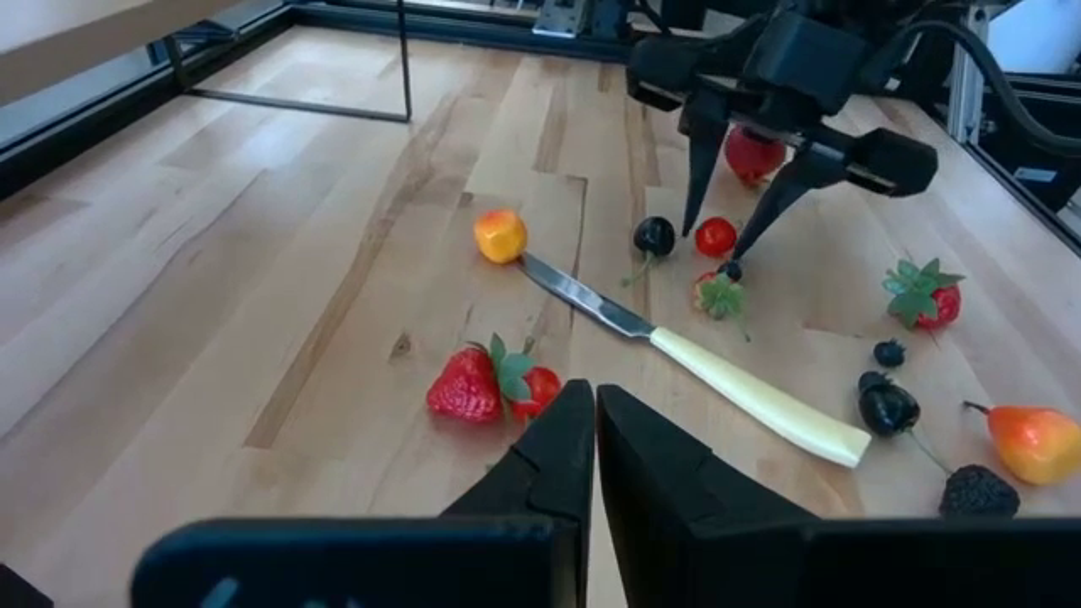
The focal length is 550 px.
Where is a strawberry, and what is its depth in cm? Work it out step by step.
Position in the image: (924, 304)
Opposite edges: (923, 267), (923, 328)
Apparent size = 328 - 267 = 61 px
True size: about 3.5 cm
Distance = focal length * true size / apparent size = 550 * 3.5 / 61 = 31.6 cm
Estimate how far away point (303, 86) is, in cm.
50.4
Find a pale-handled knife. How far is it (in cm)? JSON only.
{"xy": [820, 433], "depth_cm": 24.1}
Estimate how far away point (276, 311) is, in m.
0.285
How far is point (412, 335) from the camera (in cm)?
28.1
